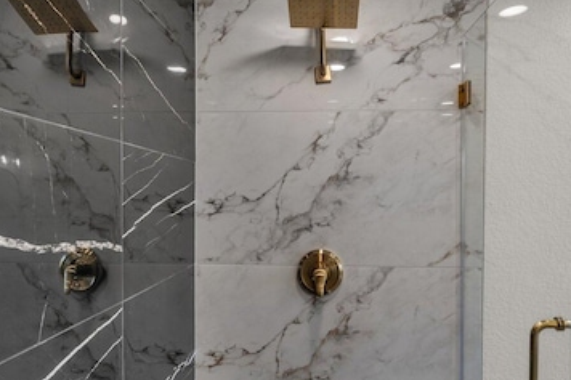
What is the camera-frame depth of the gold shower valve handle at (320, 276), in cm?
140.8
